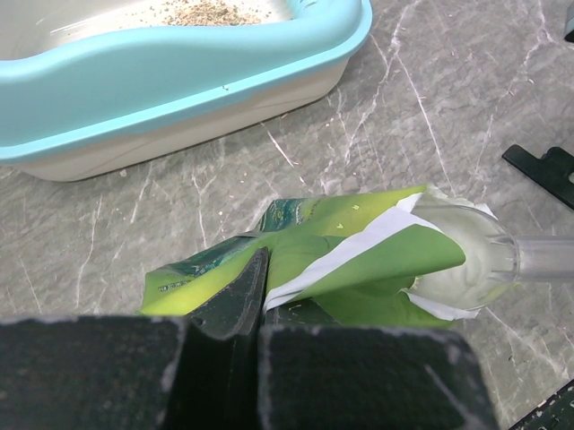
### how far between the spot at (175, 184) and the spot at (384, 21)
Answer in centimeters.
38.5 cm

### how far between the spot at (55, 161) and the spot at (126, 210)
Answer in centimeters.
8.6 cm

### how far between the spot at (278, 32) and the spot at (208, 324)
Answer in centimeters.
33.3 cm

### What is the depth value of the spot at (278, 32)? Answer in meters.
0.338 m

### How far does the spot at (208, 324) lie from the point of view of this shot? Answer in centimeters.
7.4 cm

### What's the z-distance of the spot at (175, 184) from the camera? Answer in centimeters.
41.6 cm

